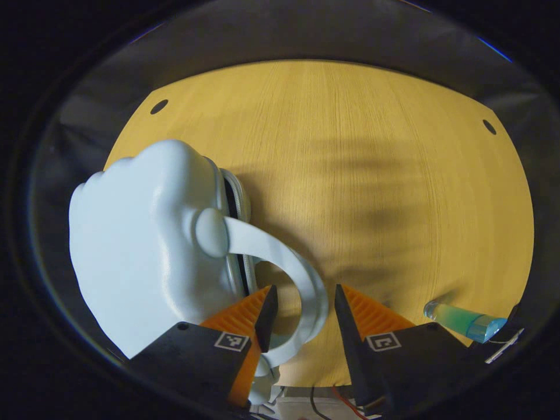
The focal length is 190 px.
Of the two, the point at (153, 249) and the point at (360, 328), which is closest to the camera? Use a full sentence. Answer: In the depth comparison of the point at (153, 249) and the point at (360, 328), the closer one is the point at (360, 328).
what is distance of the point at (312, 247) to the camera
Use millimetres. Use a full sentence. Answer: Looking through the camera, the point at (312, 247) is about 211 millimetres away.
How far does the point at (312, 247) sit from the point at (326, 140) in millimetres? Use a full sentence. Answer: The segment joining the point at (326, 140) and the point at (312, 247) has a length of 163 millimetres.
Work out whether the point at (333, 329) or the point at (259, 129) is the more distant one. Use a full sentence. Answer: Of the point at (333, 329) and the point at (259, 129), the more distant from the viewpoint is the point at (259, 129).
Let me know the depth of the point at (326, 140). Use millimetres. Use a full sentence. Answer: The point at (326, 140) appears at a camera distance of 235 millimetres.
